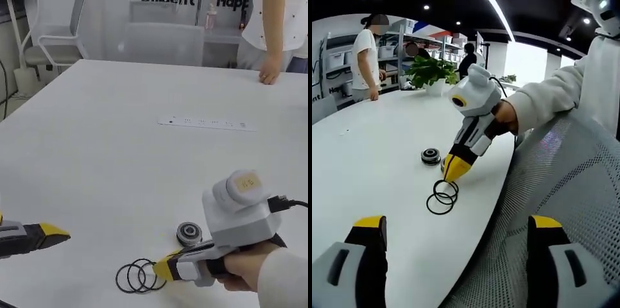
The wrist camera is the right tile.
(1) What depth does the camera see the spot at (414, 80) at (centimeters)? Tell me briefly.
Solution: About 78.1 cm from the camera.
(2) Tell me if the spot at (480, 104) is beyond 30 cm from the camera.
Solution: No
(3) in the picture how much farther away the spot at (478, 212) is than the spot at (561, 204)
Measure in centimeters. Tell me briefly.
Solution: 6.9 cm, approximately.
